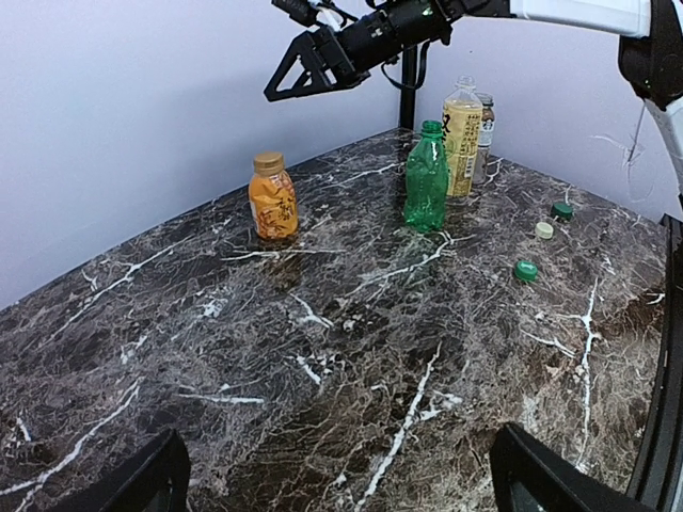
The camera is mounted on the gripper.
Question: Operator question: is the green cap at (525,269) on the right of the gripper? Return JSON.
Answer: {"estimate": true}

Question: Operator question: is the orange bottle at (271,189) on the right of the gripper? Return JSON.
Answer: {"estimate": false}

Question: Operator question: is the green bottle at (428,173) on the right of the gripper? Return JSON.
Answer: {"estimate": true}

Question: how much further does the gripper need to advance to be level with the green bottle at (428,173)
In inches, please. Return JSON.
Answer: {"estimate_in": 16.0}

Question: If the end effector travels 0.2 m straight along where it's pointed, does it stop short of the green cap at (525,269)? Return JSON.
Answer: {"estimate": true}

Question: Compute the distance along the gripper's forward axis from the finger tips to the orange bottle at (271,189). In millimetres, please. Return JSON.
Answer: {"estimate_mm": 401}

